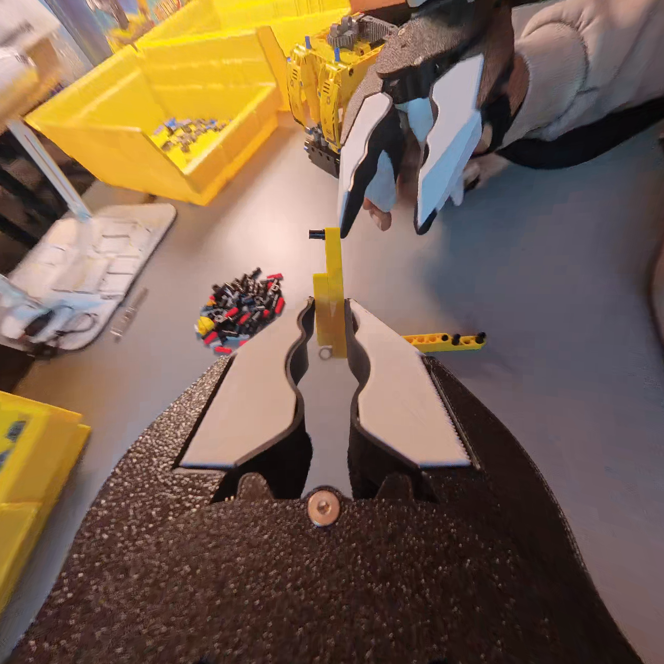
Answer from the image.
Prompt: Estimate the camera's range to the counter @ [538, 287]. Report lengths in centimetres. Digits only.
Response: 21.7

Prompt: What's the 3D distance the counter @ [538, 287] to the yellow beam @ [332, 287]? Report lengths in centimetres. Digits only.
Response: 17.5

Prompt: dist pixel [26, 463] to pixel [152, 414]? Report lengths in centimetres. Digits only.
Response: 7.7

Prompt: What's the z-distance of pixel [152, 414] from the camera? Report lengths in centimetres. Digits only.
Response: 24.5

Prompt: Answer this for the image: the yellow beam @ [332, 287] closer to the camera than pixel [62, 201]? Answer yes or no.
Response: yes

Prompt: Give the 3D distance separating pixel [116, 122] and pixel [286, 2]. Report lengths in centimetres. Digits only.
Response: 35.9

